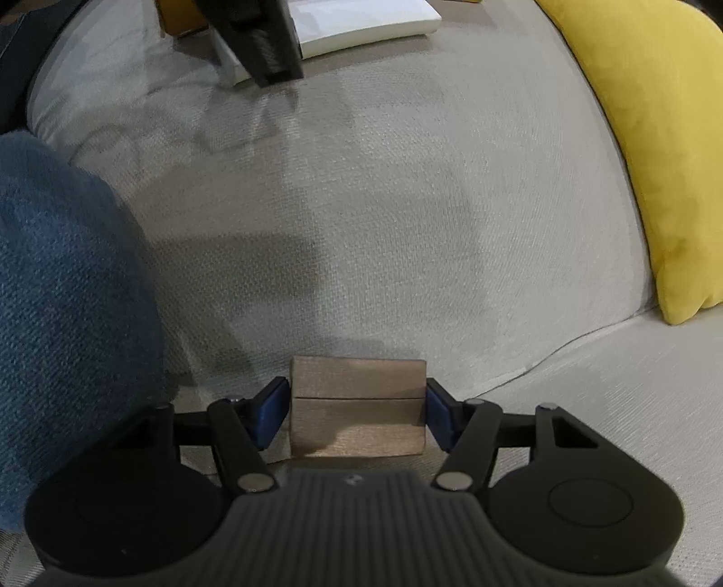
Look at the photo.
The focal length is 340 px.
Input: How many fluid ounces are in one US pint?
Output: 16 fluid ounces
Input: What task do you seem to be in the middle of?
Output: Picking up or moving an object
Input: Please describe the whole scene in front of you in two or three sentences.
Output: My black gripper is holding a brown wooden piece with a line across it, over a pale grey woven fabric surface that looks like a sofa. A yellow cushion lies at the upper right, and something covered in blue fabric is on the left. At the top there is a white, flat-sided object, with a dark object partly in front of it.
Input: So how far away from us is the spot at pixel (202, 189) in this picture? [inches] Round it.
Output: 7 inches
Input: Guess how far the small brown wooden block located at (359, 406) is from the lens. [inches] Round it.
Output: 5 inches
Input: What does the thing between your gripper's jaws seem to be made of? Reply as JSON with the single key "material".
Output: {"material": "wood"}
